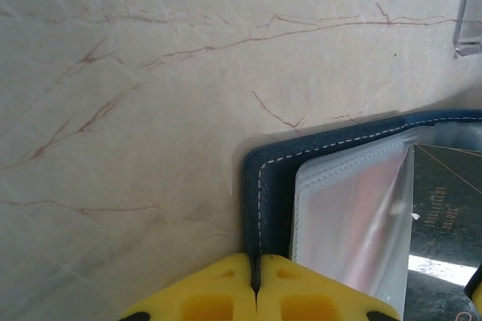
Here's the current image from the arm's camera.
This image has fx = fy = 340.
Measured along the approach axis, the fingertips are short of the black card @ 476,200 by 22 millimeters.
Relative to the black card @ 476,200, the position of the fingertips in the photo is lower.
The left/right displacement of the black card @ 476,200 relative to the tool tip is 70 millimeters to the right.
